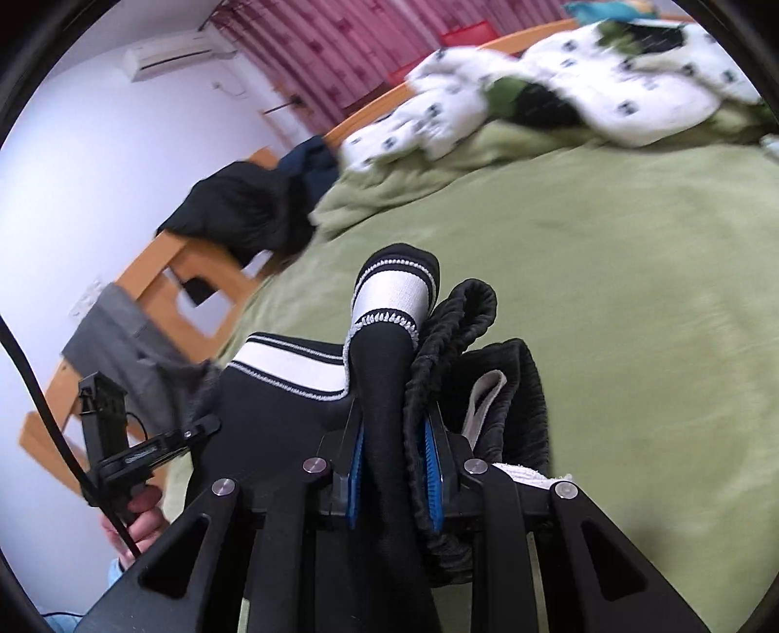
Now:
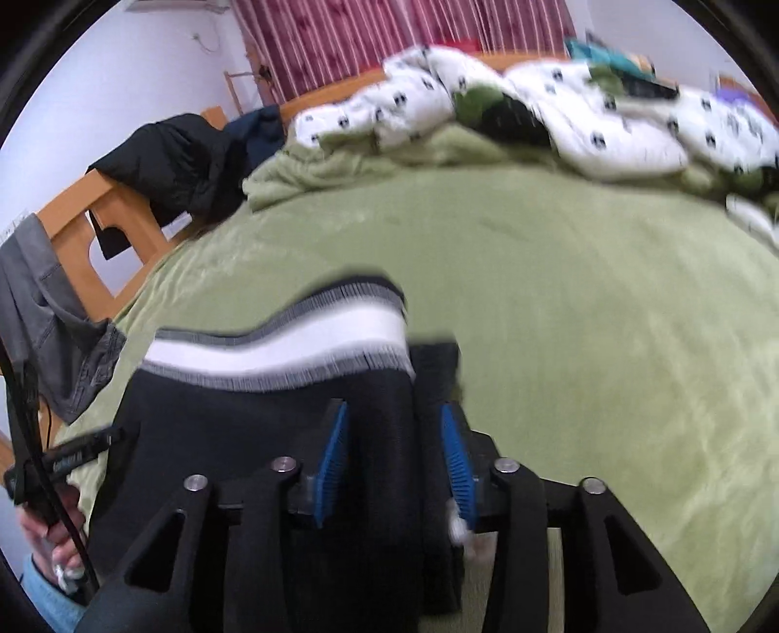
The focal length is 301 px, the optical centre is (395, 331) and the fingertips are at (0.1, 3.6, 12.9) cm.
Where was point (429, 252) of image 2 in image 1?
[494, 261]
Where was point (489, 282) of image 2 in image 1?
[550, 283]
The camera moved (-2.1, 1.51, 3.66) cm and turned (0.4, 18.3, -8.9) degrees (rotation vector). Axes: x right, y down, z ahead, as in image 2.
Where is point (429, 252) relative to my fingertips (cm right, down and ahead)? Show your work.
Same point in image 1: (494, 261)
Lens distortion: too large to triangulate
Depth ≈ 32.6 cm
Right of the camera ≈ 3.8 cm
Down from the camera ≈ -8.7 cm
From the fingertips = (right, down, depth) - fingertips = (3.8, -8.7, 32.6) - (0.1, 3.6, 12.9) = (3.7, -12.3, 19.7) cm
Between the fingers? no
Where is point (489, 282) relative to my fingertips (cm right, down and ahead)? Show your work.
Same point in image 1: (550, 283)
Lens distortion: too large to triangulate
Depth ≈ 26.9 cm
Right of the camera ≈ 8.8 cm
Down from the camera ≈ -4.6 cm
From the fingertips = (right, down, depth) - fingertips = (8.8, -4.6, 26.9) - (0.1, 3.6, 12.9) = (8.7, -8.2, 14.0) cm
Between the fingers? no
